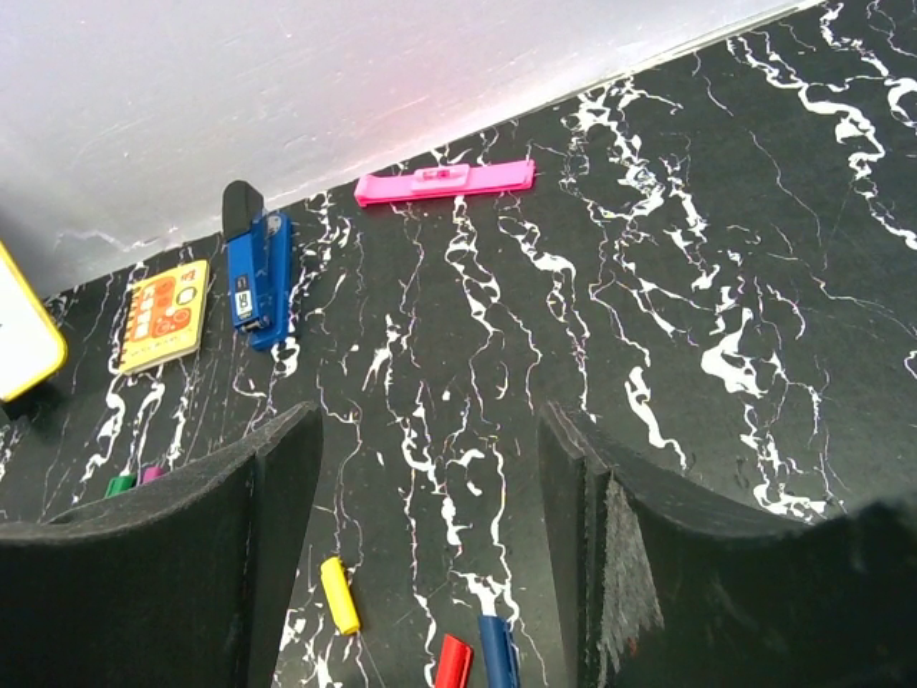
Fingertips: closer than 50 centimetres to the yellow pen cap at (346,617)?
yes

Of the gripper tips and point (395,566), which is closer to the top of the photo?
the gripper tips

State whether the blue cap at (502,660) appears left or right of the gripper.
right

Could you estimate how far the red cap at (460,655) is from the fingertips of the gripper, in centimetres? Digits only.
19.4

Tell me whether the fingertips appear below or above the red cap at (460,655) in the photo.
above

